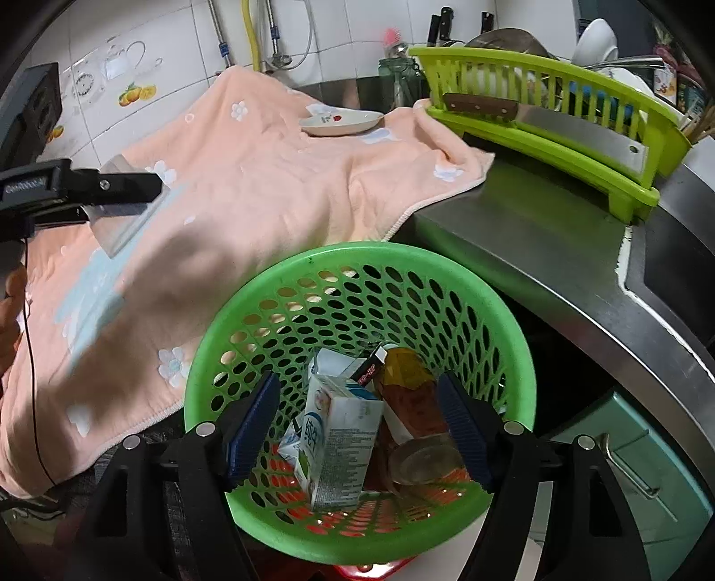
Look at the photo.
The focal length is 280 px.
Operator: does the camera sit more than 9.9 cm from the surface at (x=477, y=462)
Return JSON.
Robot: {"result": false}
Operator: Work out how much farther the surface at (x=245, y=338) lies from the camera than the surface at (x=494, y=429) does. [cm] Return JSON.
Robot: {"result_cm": 18.4}
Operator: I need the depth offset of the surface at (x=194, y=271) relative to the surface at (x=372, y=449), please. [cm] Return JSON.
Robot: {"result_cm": 3.3}
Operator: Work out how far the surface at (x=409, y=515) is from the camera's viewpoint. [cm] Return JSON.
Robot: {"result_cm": 15.2}
